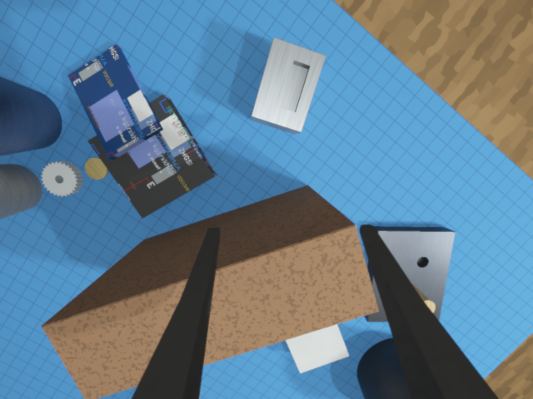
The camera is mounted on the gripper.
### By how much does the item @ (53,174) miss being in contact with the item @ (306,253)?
about 8.5 centimeters

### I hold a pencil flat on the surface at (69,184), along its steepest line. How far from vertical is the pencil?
about 90°

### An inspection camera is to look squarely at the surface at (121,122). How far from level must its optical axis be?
about 73°

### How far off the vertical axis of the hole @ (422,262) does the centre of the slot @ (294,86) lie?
about 23.4 centimeters

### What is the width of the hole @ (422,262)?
about 1.4 centimeters

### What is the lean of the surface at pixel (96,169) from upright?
about 90°

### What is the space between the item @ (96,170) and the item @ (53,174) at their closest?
about 0.5 centimeters

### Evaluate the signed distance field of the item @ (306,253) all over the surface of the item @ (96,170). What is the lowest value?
about 7.8 centimeters

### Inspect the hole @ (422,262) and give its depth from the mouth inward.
about 0.9 centimeters

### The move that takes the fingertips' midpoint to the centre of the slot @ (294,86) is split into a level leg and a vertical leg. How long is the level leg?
about 8.7 centimeters

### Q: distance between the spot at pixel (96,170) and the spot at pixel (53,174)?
about 3.9 centimeters

